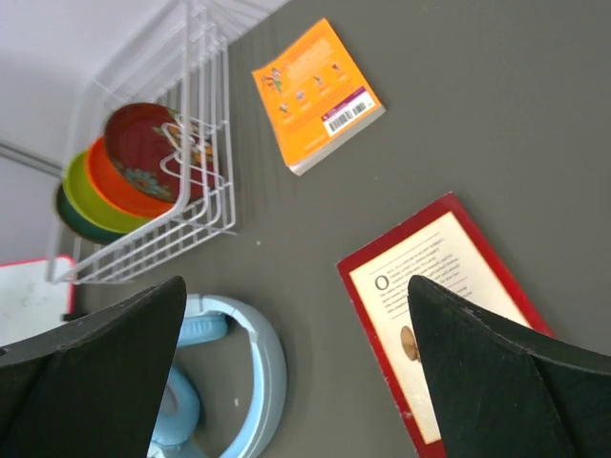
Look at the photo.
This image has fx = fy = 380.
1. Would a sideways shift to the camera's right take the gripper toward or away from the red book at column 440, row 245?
toward
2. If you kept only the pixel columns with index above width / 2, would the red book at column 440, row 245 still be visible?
yes
